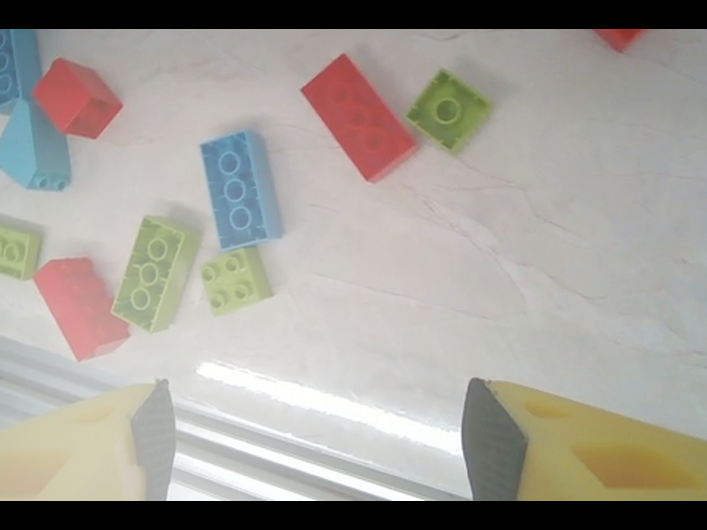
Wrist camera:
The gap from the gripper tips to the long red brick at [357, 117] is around 23cm.
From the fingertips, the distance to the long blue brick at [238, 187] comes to 25cm.
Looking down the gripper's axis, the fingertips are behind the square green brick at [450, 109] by 21cm.
